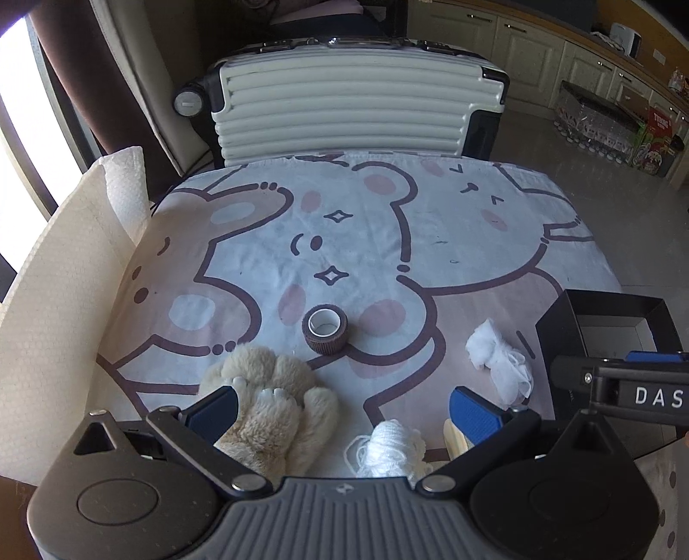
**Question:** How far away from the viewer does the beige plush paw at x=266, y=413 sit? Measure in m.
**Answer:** Depth: 0.208m.

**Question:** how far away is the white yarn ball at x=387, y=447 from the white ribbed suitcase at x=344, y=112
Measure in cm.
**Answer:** They're about 44.7cm apart.

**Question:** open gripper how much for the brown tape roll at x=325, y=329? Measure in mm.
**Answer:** Best guess: 41mm.

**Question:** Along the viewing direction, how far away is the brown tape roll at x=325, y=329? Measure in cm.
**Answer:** I'd say 30.2cm.

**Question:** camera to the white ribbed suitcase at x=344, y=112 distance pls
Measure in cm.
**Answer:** Its depth is about 40.0cm.

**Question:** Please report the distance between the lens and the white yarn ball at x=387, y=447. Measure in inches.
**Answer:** Roughly 8.2in.

